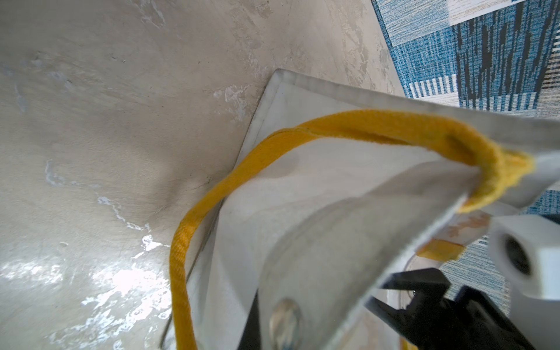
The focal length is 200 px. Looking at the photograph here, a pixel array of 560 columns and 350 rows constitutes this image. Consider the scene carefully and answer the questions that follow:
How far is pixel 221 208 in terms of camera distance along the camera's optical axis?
8.04 inches

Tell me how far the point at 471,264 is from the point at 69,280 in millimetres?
1073

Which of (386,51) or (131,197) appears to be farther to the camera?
(386,51)

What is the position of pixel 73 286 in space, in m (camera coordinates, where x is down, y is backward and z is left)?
(0.084, -0.151, 0.155)

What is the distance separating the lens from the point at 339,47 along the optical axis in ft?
1.057

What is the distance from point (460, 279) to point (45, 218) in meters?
1.126

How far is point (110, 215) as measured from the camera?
0.526 ft

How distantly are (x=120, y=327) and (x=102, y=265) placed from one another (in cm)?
6.0

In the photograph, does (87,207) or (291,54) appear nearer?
(87,207)

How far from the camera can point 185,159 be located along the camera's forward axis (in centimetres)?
19.2

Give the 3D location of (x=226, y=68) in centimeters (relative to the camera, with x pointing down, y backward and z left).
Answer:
(-10.2, -20.9, 5.0)

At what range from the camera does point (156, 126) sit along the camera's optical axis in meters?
0.174

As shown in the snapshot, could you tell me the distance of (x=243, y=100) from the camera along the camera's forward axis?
22.5 cm

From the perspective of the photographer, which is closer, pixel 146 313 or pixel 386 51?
pixel 146 313

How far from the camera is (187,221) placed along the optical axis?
193mm

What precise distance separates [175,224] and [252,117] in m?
0.137

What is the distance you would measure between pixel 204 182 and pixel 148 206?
0.054m

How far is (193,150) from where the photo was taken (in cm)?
19.6

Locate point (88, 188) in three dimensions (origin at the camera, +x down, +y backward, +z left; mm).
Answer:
(13, -150, 142)

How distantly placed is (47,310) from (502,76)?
843 millimetres

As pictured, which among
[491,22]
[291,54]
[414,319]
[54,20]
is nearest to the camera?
[54,20]

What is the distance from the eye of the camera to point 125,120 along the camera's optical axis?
159mm

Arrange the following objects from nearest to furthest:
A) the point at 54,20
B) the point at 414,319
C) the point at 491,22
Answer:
1. the point at 54,20
2. the point at 414,319
3. the point at 491,22
